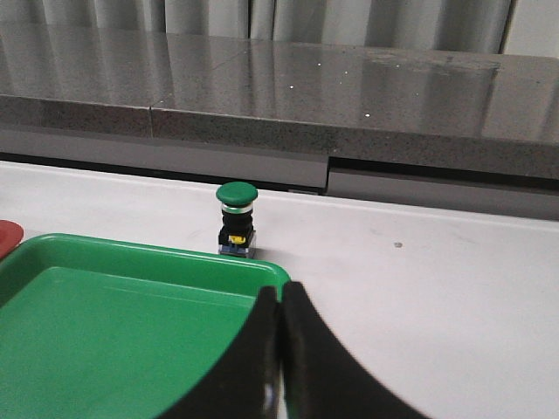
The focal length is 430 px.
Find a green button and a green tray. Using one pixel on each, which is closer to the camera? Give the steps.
Green button: pixel (238, 194), depth ≈ 38.9 cm
Green tray: pixel (113, 326), depth ≈ 34.3 cm
Depths: 34.3 < 38.9
Answer: green tray
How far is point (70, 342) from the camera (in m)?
0.327
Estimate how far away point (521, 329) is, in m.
0.358
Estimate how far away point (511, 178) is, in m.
0.509
